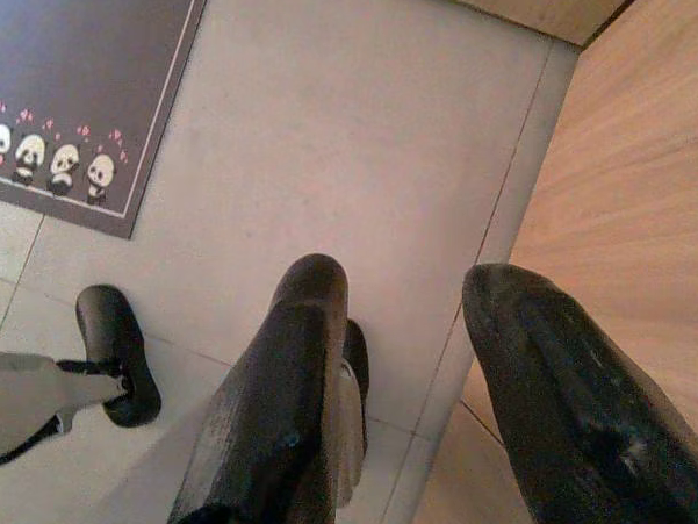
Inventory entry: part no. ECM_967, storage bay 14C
What is the true 3D distance from the wooden panel located at (628, 195) to pixel (229, 246)? (Unit: inches)
18.2 in
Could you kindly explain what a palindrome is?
A palindrome is a word or phrase that reads the same forwards and backwards, such as "level".
Who is nearer to the camera, pixel (196, 392) or the wooden panel located at (628, 195)?
the wooden panel located at (628, 195)
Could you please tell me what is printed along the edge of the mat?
Cartoon pandas with pink hearts
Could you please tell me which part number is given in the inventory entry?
The part number is ECM_967.
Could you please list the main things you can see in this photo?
Dark gripper fingers, robot feet, mat, tiled floor, wooden panels
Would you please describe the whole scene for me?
The camera looks down at a pale tiled floor, with two dark gripper fingers reaching in from the bottom. Part of a dark grey mat is at the upper left, and light wood-grain panels line the right side. Below the mat, a black foot-like part is attached to a light-coloured leg.
